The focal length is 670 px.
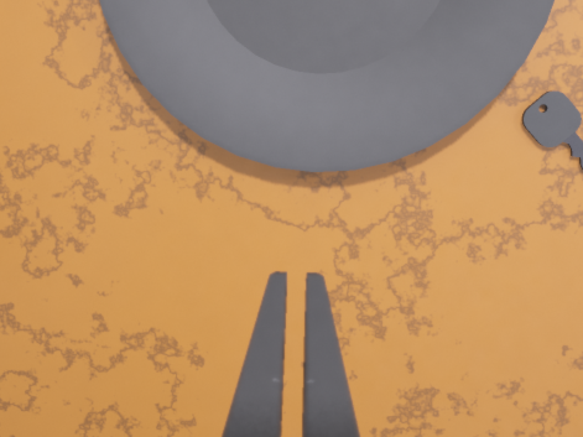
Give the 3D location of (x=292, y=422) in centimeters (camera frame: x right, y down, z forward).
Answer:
(0.1, 11.0, 36.3)

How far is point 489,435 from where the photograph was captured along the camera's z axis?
1.163ft

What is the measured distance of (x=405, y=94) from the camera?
31.1 centimetres

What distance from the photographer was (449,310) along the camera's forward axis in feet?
1.12

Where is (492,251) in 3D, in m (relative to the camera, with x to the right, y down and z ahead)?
(0.100, 0.017, 0.334)

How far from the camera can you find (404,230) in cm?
33.6

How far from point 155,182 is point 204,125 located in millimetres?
46

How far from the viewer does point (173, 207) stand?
0.34 meters

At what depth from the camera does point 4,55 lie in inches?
13.17

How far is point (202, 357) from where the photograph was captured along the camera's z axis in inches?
14.15

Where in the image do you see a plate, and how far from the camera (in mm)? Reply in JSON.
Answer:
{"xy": [332, 29], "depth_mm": 314}

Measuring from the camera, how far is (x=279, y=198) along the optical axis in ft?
1.11

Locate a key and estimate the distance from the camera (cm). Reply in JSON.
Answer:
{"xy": [562, 130], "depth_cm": 31.5}
